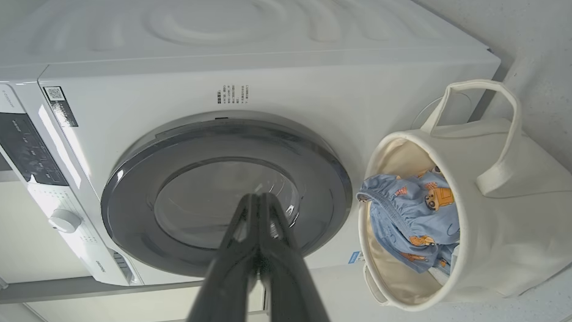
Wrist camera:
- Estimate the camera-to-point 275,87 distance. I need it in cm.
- 45.3cm
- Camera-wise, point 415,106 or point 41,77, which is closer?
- Point 41,77
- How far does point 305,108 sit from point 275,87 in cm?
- 6.5cm
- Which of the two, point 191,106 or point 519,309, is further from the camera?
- Point 519,309
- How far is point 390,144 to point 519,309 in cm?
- 36.5cm
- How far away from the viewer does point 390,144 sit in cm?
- 54.4cm
